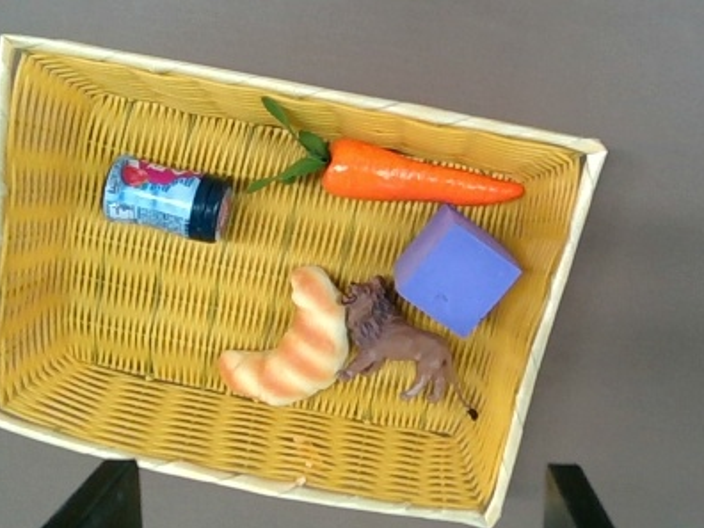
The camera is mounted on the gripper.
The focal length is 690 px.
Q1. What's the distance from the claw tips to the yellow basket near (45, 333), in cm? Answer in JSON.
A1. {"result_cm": 45.0}

